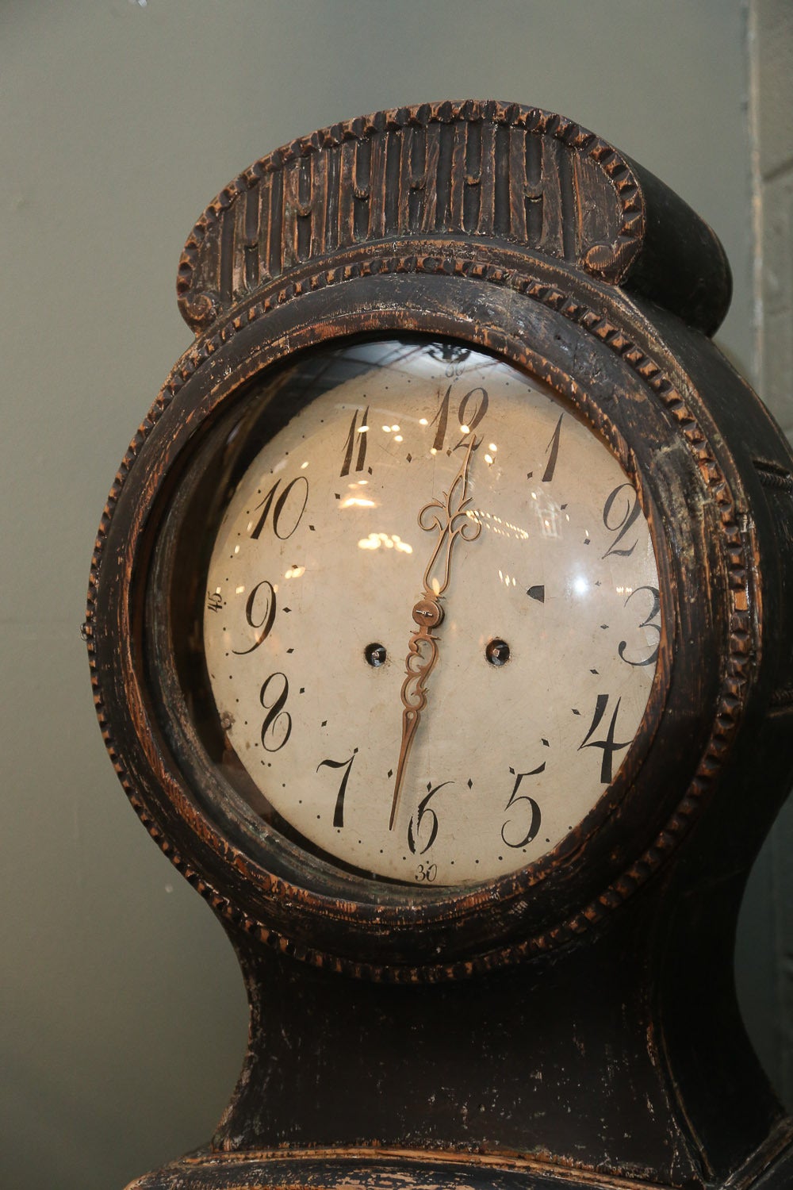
Question: Would the clock bezel make it through a 30 in-wide passage? Return a boolean.
Answer: true

Question: Let's figure out how wide the round clock head near [431, 544] is.
Answer: Measured across, the round clock head near [431, 544] comes to 17.8 in.

Question: Confirm or deny: the white clock dial near [431, 608] is wider than 20 in. Return a boolean.
Answer: false

